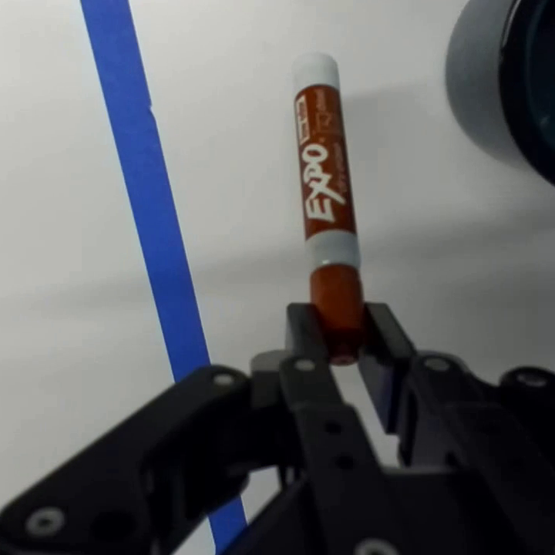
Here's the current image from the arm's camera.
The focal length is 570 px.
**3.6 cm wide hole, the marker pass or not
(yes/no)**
Yes.

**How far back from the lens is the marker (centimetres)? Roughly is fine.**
Approx. 17 cm.

